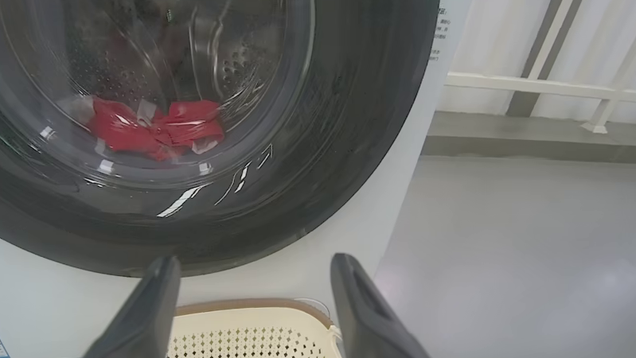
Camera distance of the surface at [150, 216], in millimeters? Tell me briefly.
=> 394 millimetres, roughly.
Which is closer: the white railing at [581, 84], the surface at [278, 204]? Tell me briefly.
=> The surface at [278, 204], I think.
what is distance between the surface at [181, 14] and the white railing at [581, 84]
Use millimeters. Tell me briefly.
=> 1682 millimetres or so.
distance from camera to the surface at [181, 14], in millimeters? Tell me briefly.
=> About 406 millimetres.
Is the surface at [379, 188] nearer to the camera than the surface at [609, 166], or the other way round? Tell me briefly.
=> The surface at [379, 188] sits closer.
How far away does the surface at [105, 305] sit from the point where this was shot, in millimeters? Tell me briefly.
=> Somewhere near 459 millimetres.
